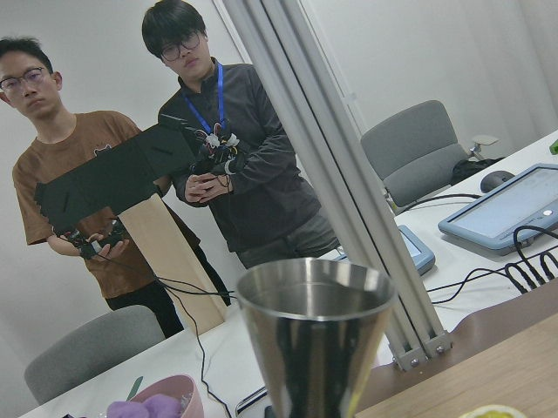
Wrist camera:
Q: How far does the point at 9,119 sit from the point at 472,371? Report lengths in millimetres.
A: approximately 2470 millimetres
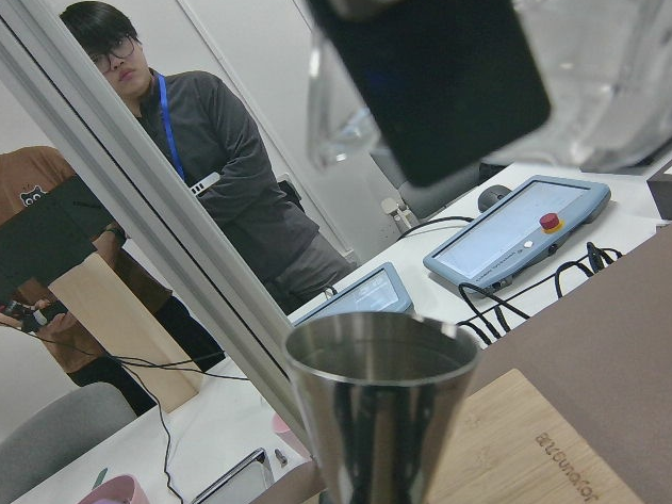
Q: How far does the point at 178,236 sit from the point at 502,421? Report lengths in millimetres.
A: approximately 323 millimetres
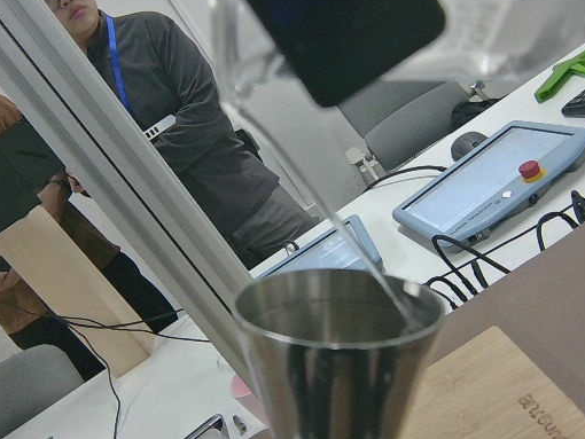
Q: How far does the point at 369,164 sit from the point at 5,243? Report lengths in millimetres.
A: approximately 1304 millimetres
